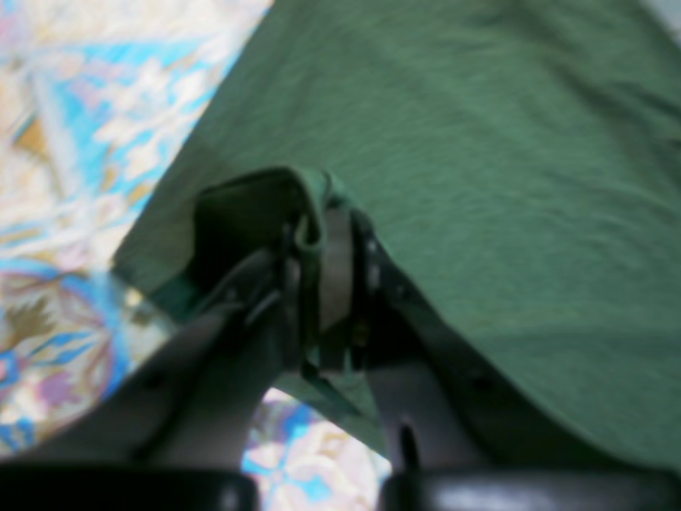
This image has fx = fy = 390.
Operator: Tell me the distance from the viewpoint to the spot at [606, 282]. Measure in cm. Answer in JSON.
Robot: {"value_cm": 29.3}
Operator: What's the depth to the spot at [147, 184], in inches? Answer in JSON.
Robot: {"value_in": 7.0}
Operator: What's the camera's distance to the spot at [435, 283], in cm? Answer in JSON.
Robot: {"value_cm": 23.4}
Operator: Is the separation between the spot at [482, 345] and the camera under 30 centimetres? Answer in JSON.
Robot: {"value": true}
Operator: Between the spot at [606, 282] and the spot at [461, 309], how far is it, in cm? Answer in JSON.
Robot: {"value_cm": 13.7}
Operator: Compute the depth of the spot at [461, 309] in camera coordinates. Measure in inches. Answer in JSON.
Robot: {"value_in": 9.4}
